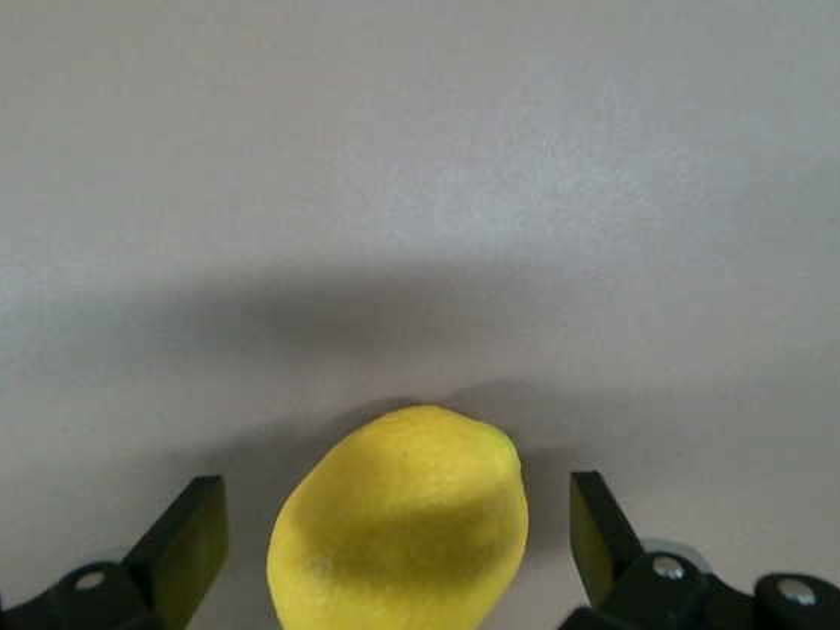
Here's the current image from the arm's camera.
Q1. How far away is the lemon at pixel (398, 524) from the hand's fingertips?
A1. roughly 1.2 cm

